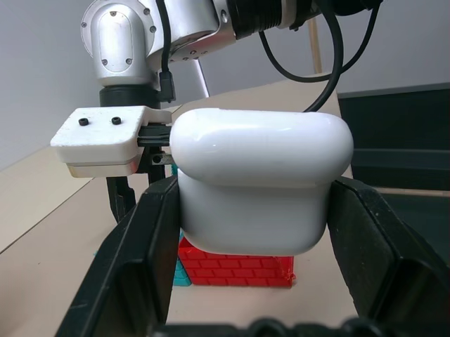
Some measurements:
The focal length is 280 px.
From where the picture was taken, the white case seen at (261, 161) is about 7.2 centimetres away.
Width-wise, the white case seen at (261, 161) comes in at 4.7 centimetres.
